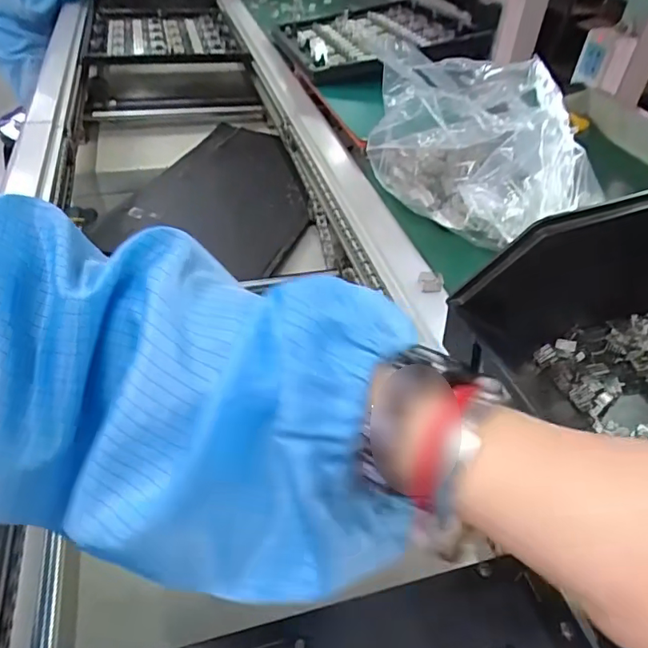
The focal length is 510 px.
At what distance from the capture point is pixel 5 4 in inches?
47.20

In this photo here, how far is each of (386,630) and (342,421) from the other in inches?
5.76

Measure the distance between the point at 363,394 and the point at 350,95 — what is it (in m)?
0.685

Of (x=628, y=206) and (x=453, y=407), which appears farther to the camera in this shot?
(x=628, y=206)

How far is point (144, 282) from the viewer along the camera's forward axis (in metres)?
0.231

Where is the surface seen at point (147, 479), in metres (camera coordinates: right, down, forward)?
(-0.066, 0.058, 0.189)

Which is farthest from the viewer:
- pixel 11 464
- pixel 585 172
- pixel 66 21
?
pixel 66 21

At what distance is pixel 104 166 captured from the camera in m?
0.822

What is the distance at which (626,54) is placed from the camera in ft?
2.156

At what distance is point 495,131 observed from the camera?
382 mm

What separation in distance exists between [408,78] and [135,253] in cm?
28.4

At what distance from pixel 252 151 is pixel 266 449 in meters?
0.798

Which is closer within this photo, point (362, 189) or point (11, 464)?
point (11, 464)

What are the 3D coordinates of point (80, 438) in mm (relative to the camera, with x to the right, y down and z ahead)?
(-107, 50, 224)

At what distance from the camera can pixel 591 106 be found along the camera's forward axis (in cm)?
68.9

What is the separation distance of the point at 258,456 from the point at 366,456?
37 millimetres

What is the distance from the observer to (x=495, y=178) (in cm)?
42.1

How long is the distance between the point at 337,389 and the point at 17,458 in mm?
137

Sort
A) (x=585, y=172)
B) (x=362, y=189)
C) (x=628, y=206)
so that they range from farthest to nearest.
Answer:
(x=362, y=189) → (x=585, y=172) → (x=628, y=206)

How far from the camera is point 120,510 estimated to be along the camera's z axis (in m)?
0.189

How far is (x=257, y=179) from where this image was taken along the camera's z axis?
802 mm

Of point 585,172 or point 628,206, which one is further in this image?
point 585,172

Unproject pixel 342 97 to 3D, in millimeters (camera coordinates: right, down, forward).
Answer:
(26, -328, 736)
